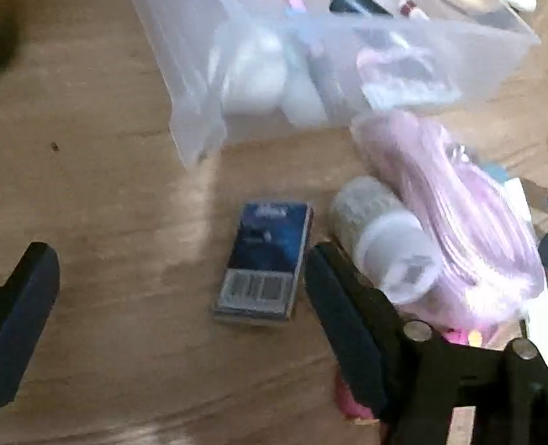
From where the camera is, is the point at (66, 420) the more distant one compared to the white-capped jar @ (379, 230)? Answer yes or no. no
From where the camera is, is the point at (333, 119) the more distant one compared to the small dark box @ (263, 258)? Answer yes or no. yes
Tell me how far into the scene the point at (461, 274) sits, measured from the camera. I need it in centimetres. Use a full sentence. The camera is separated from the point at (461, 274) by 14.3 cm.
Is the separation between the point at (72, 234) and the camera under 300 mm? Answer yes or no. yes
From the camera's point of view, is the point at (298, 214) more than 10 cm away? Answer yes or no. yes
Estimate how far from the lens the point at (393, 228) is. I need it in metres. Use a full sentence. In camera coordinates, the point at (393, 228) has a depth of 0.142 m.
